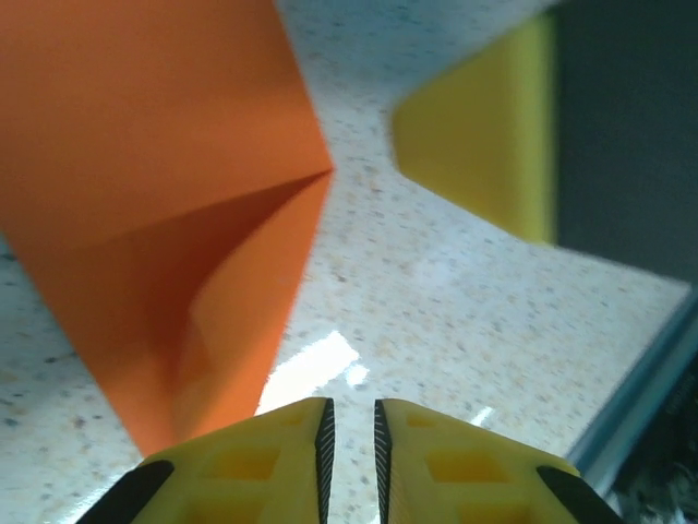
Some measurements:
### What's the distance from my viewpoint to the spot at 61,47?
113 mm

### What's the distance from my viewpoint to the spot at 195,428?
134 mm

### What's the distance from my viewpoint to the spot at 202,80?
133 mm

